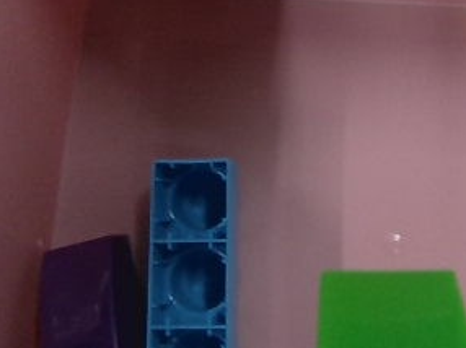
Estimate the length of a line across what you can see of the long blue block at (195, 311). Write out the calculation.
True size ≈ 3.2 cm
Edges: (147, 311), (230, 311)
Size in pixels = 230 − 147 = 83 px
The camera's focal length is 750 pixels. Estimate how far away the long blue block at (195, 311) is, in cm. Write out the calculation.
Depth = focal length × true size ÷ size in pixels = 750 × 3.2 ÷ 83 = 28.9 cm
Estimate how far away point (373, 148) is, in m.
0.338
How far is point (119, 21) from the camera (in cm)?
35.8
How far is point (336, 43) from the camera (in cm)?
35.0
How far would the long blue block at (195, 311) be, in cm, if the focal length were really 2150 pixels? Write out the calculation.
Depth = focal length × true size ÷ size in pixels = 2150 × 3.2 ÷ 83 = 82.9 cm
